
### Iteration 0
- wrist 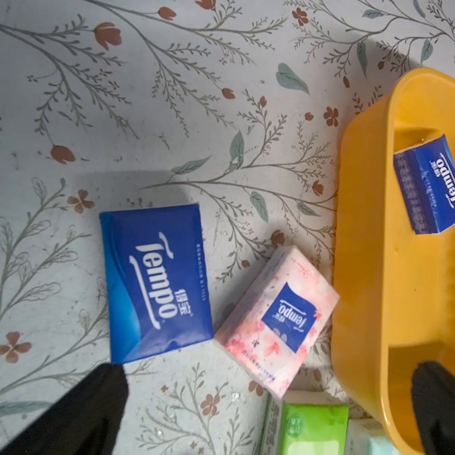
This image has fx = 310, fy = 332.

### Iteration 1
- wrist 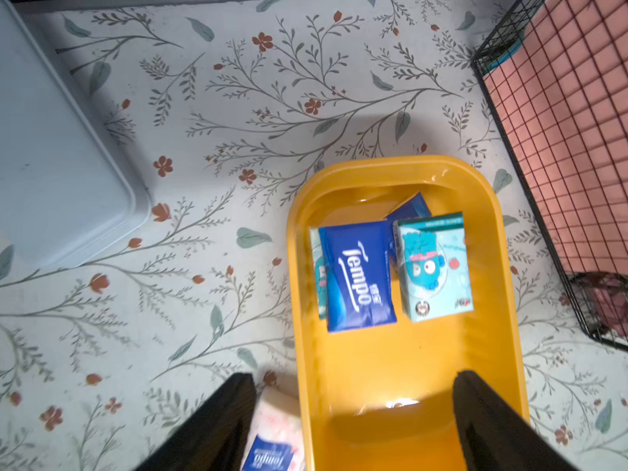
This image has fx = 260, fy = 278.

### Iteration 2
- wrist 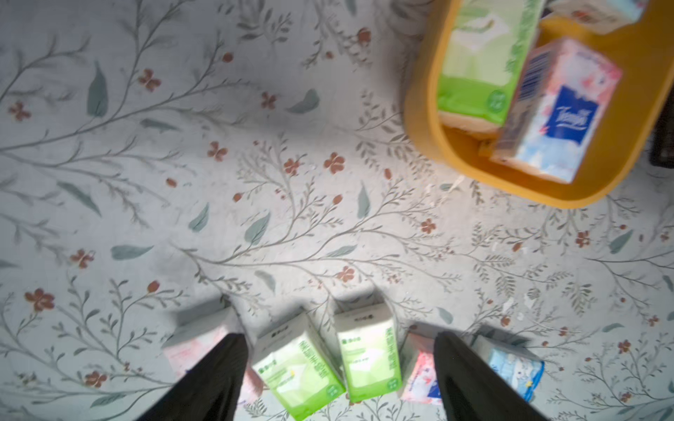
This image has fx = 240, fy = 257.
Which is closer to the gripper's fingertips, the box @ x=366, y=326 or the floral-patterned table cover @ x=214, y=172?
box
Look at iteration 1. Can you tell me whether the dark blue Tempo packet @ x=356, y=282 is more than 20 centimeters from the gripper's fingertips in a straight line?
no
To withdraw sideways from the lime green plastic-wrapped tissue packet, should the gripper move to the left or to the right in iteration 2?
right
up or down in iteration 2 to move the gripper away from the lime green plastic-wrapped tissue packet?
up
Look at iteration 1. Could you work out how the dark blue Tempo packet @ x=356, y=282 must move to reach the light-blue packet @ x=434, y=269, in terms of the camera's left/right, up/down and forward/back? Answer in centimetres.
right 5.8, then up 0.7, then forward 1.0
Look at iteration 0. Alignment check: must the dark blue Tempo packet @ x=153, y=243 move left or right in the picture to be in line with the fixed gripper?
right
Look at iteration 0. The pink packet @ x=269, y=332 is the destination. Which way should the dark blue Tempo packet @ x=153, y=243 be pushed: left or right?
right
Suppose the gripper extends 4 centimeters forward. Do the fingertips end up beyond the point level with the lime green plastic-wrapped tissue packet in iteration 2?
no
